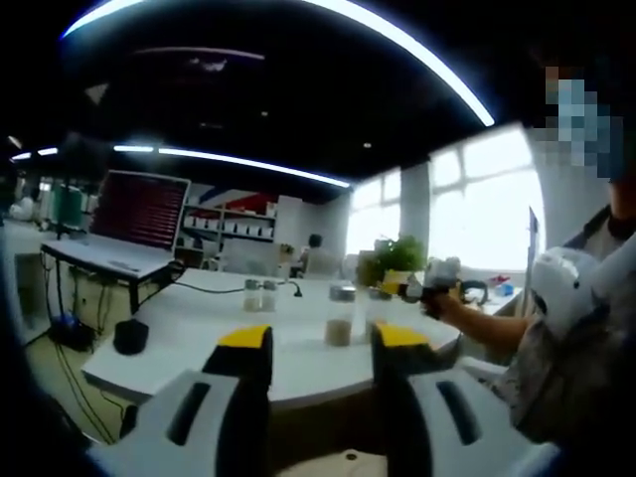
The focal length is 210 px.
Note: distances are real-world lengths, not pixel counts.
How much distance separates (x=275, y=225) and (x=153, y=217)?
5.128 m

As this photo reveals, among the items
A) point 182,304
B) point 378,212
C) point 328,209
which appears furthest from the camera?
point 328,209

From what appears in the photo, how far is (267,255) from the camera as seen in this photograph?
5.745 ft

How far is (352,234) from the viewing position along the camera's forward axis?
4759 millimetres

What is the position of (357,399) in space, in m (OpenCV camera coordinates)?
(0.051, 0.245, 0.235)

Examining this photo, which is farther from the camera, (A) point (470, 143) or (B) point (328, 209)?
(B) point (328, 209)

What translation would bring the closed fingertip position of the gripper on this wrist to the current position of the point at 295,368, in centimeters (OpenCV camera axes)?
(-4.1, 15.9, 15.4)

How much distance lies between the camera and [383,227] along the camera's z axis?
12.649ft

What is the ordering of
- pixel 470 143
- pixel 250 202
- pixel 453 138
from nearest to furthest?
pixel 470 143, pixel 453 138, pixel 250 202

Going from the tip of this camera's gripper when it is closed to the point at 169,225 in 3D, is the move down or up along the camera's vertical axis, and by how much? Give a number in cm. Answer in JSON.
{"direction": "up", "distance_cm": 8.1}

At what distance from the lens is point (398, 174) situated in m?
3.580

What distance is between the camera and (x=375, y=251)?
4.328ft

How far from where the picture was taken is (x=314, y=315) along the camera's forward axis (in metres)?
0.590

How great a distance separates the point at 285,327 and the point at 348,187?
461.4 cm

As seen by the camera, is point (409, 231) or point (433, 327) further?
point (409, 231)

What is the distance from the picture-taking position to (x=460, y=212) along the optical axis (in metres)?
2.366

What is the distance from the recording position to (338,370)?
28.3 centimetres

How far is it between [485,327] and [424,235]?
9.378ft

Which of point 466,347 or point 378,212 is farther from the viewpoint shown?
point 378,212

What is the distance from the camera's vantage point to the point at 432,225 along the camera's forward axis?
279.5 centimetres

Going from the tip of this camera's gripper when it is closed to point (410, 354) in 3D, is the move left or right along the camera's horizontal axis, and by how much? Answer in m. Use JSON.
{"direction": "right", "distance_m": 0.041}

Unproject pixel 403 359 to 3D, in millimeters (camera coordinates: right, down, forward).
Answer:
(35, 53, 73)

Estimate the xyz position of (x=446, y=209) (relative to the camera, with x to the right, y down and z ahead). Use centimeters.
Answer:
(177.3, -38.3, 259.1)

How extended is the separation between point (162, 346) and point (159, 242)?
33.0 centimetres

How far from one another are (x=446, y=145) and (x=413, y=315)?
9.775ft

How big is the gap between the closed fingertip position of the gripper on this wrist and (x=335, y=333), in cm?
30.5

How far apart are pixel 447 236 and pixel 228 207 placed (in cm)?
497.4
